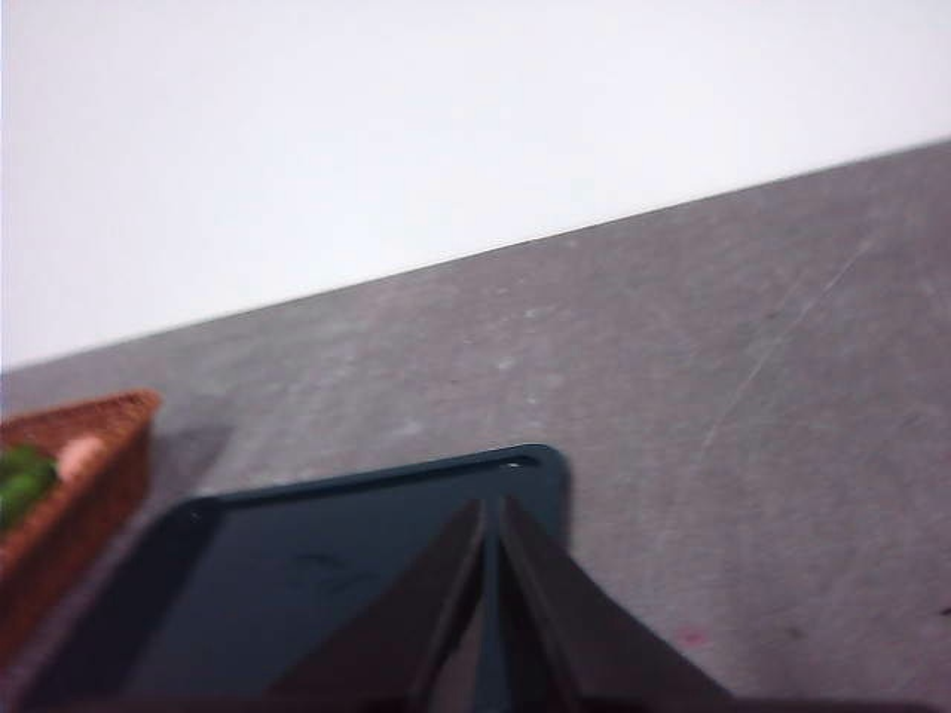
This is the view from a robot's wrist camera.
Along the approach direction, how far must the gripper still advance to reach the black tray seen at (299, 557) in centimeters? Answer in JSON. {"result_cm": 19.3}
Estimate the sideways and vertical offset of the black tray seen at (299, 557) from the gripper's line of sight. I need it in centimeters. Answer in JSON. Count left and up as positive. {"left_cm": 10.1, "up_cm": -16.0}
